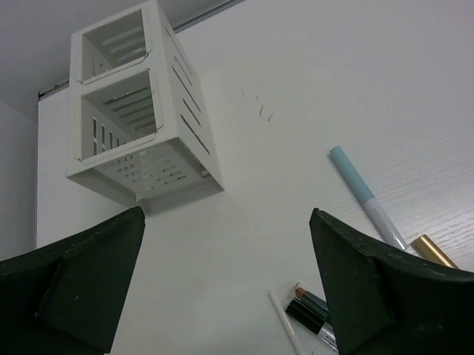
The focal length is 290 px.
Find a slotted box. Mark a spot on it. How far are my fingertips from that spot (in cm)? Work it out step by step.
Where the fingertips would meet: pixel (226, 214), depth ≈ 14.9 cm
Slotted box: pixel (141, 143), depth ≈ 23.7 cm
Forward = object depth - fingertip depth = 23.7 - 14.9 = 8.8 cm
Right of the fingertips ≈ -7.4 cm
Down from the fingertips ≈ -4.6 cm
Distance = √(forward² + right² + down²) = √(8.8² + (-7.4)² + (-4.6)²) = 12.4 cm
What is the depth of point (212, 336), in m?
0.287
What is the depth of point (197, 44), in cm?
45.6
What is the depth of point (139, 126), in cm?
33.6
